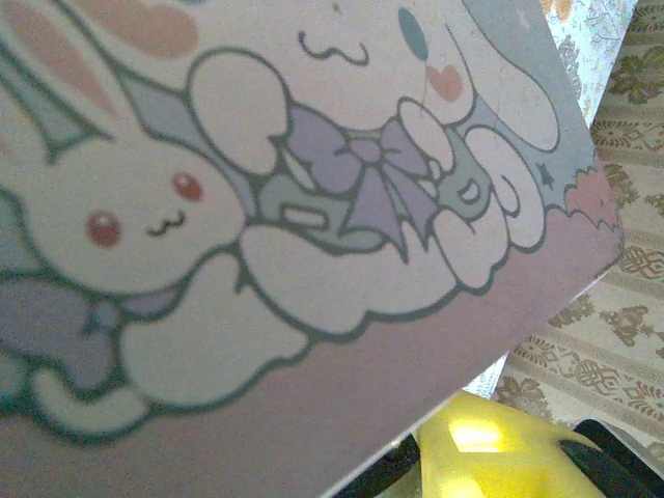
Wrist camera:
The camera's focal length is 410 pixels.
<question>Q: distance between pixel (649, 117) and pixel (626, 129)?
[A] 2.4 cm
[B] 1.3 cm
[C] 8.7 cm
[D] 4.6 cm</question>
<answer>A</answer>
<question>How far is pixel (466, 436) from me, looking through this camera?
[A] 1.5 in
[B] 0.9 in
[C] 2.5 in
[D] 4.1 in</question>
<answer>C</answer>
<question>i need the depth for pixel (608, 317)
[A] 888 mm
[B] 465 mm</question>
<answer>B</answer>
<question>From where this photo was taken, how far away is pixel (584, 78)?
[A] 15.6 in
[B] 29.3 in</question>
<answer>A</answer>
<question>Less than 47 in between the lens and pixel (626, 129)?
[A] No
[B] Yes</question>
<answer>B</answer>
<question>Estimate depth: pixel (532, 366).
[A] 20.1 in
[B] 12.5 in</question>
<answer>A</answer>
